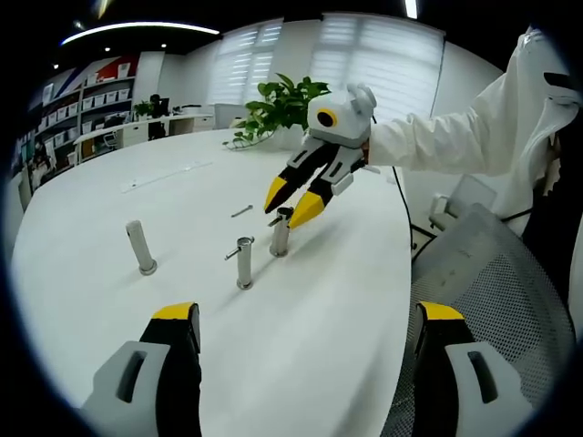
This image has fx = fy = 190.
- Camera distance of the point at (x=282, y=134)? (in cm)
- Looks like 75.9 cm.
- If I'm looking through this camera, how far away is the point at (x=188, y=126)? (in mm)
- 2471 mm or so.
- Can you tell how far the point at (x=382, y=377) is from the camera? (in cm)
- 13.2 cm from the camera.
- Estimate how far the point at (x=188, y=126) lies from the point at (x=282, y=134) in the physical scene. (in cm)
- approx 277.8 cm
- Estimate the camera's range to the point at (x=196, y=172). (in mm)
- It's roughly 437 mm from the lens.
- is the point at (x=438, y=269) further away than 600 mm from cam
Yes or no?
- no
